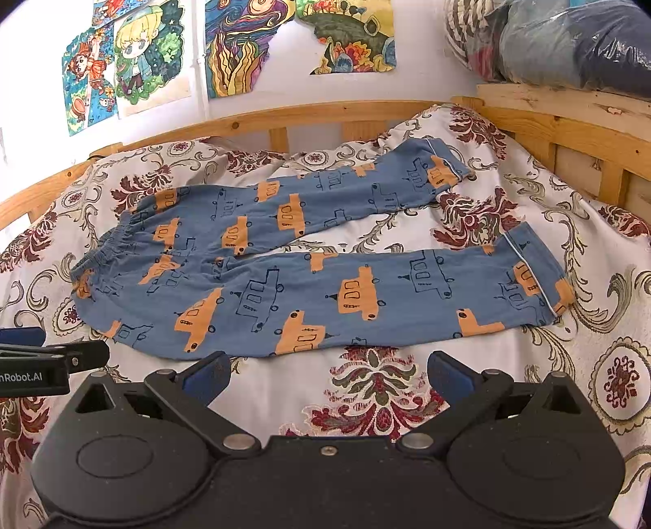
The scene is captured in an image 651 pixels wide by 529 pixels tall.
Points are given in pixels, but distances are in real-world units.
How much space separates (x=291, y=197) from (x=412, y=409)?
1.299 feet

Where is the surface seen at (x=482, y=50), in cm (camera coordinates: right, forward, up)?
(34.9, 48.4, 52.5)

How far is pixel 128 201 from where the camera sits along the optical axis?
0.483m

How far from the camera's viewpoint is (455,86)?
2.277ft

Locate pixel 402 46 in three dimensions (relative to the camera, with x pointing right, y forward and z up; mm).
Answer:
(200, 642, 645)

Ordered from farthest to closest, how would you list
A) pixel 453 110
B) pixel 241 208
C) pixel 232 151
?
pixel 232 151
pixel 453 110
pixel 241 208

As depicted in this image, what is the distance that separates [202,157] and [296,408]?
1.957 ft

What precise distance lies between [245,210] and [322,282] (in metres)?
0.240

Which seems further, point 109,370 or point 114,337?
point 114,337

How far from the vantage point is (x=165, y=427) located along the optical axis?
5.3 cm

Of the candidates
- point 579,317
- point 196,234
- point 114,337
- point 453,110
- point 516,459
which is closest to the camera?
point 516,459

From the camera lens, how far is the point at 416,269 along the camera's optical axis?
1.110 ft

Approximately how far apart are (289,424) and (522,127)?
680mm

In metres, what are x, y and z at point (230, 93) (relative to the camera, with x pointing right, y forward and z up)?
(-0.274, 0.694, 0.512)

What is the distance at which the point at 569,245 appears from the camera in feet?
0.818

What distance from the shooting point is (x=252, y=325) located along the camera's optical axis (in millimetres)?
302

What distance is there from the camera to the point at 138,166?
539 millimetres

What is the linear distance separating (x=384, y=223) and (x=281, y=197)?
18.1 centimetres

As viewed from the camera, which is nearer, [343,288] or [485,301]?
[485,301]

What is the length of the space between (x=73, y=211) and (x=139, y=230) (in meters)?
0.171

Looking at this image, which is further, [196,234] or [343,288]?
[196,234]

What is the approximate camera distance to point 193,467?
4.3cm

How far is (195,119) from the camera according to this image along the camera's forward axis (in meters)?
0.720
